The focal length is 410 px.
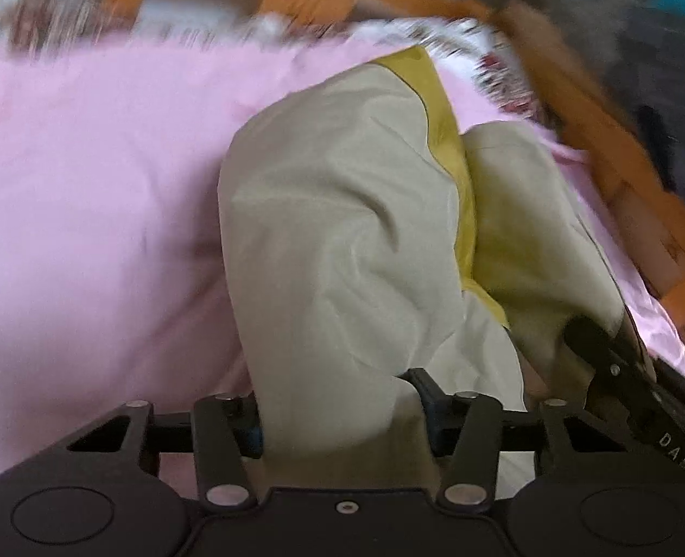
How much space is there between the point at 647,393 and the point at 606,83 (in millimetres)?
427

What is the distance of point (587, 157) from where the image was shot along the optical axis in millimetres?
447

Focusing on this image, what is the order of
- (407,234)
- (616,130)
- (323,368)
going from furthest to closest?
(616,130), (407,234), (323,368)

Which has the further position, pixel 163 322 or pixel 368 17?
pixel 368 17

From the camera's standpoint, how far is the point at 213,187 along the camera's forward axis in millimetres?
269

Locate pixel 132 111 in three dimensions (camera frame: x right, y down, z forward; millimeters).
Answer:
(-164, -129, 267)

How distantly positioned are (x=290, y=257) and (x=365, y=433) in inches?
2.37

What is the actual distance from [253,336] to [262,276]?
2.0 cm

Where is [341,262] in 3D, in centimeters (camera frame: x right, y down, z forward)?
(0.0, -0.5, 13.2)

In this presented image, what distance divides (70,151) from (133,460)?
0.825 ft

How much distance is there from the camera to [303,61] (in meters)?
0.39

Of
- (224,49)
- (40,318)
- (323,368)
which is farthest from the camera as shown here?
(224,49)

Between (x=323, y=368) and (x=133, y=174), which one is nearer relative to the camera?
(x=323, y=368)

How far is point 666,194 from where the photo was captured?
0.38 meters

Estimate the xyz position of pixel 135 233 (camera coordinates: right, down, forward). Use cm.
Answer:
(-12.9, -2.8, 23.0)

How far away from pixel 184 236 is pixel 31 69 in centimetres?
23.4

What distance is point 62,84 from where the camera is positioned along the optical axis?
9.85 inches

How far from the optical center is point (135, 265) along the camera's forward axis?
22.2cm

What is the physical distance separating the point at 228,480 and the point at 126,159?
0.831 feet

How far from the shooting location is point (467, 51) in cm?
42.1

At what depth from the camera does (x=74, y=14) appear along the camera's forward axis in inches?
11.15

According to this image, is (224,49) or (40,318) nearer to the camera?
(40,318)

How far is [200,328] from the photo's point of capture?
225 mm
